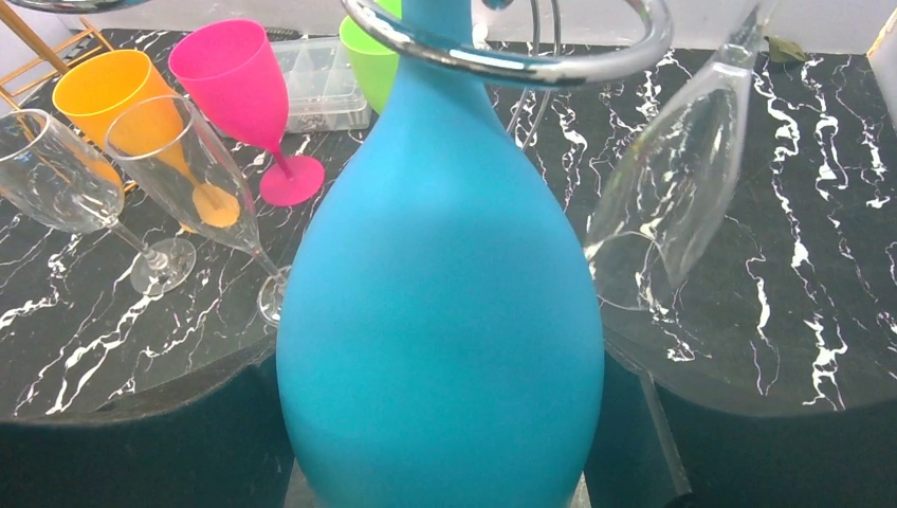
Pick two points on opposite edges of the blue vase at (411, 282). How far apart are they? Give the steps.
Real size ≈ 6.1 cm
Endpoints: (289, 282), (591, 282)
Size in pixels = 591 - 289 = 302 px
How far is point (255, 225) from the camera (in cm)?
34.7
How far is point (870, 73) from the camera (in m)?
0.514
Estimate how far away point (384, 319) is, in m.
0.079
